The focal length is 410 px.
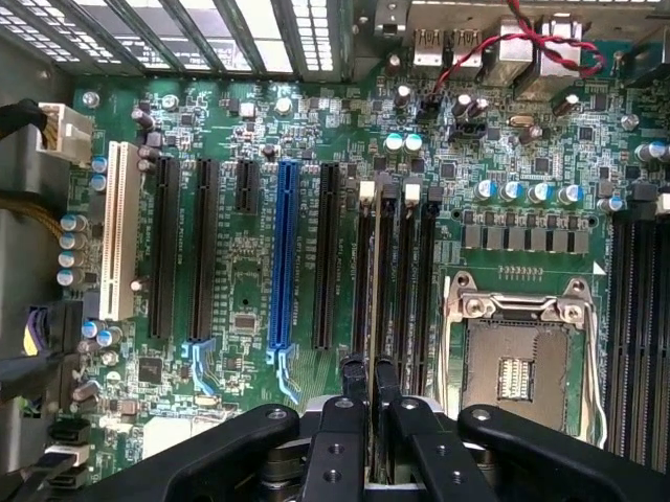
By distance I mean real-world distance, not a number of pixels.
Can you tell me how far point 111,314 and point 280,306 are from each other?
80mm

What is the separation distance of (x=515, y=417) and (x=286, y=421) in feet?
0.187

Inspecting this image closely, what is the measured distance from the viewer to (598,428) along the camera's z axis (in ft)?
0.650

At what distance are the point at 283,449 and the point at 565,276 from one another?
16.6cm

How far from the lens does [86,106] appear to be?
210mm

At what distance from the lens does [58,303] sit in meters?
0.193

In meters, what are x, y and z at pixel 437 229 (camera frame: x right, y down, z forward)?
(0.051, -0.013, 0.204)

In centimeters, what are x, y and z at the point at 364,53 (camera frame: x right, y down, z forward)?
(1.5, -10.0, 20.3)

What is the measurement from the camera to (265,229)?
0.680ft

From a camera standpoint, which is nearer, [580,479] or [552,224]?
[580,479]

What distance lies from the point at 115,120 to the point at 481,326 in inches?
8.32

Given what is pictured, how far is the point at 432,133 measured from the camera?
20.4 cm

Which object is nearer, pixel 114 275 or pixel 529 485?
pixel 529 485

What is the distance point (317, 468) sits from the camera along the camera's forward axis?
0.079 m

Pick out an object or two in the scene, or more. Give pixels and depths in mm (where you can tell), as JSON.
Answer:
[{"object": "motherboard", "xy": [241, 271], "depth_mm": 208}, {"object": "open silver processor socket", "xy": [518, 357], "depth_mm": 200}, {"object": "ram", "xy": [374, 282]}]

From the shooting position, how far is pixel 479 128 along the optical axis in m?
0.195

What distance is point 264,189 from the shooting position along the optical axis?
207 mm

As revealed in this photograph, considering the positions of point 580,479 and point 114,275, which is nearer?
point 580,479
